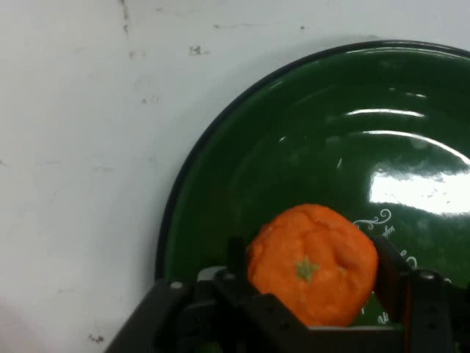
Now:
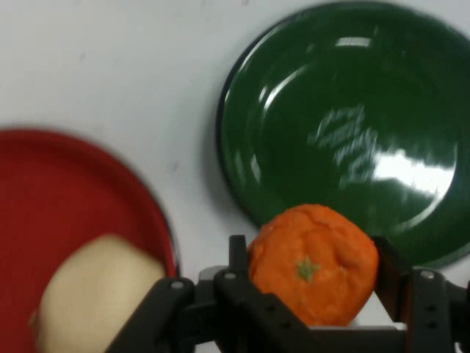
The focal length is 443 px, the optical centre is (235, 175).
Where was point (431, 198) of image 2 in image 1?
out of view
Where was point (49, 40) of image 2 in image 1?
out of view
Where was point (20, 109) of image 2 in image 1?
out of view
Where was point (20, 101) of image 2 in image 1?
out of view
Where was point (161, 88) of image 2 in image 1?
[77, 210]
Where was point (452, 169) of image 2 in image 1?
out of view
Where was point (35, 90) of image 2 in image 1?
out of view
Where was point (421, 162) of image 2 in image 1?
out of view
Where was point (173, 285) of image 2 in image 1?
on the gripper
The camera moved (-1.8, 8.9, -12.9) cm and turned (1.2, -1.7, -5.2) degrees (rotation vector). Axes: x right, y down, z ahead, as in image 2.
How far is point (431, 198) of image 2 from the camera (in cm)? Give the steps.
Same point in image 1: out of view, so can't triangulate
Estimated depth ≈ 34.2 cm
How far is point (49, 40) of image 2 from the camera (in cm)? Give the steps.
Same point in image 1: out of view, so can't triangulate
Estimated depth ≈ 38.6 cm
